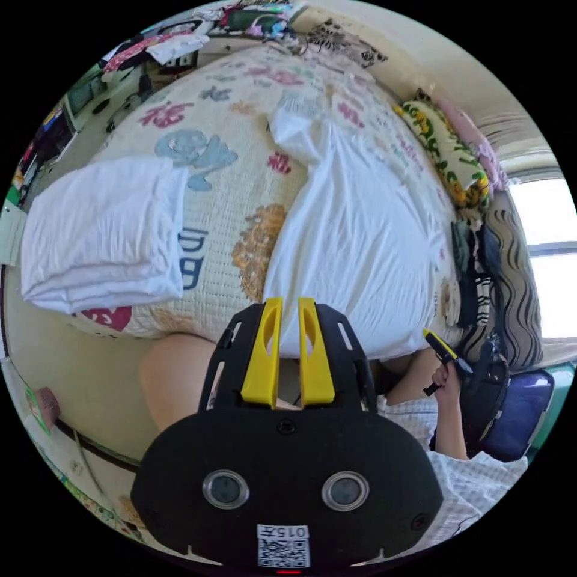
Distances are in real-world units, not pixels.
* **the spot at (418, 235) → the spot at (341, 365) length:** 57.0 cm
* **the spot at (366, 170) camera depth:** 35.0 cm
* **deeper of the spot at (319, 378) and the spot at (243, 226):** the spot at (243, 226)
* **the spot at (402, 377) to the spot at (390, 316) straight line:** 32.5 cm
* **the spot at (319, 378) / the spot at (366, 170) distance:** 50.1 cm
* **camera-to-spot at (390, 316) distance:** 36.2 cm
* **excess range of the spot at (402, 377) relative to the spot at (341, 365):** 41.9 cm
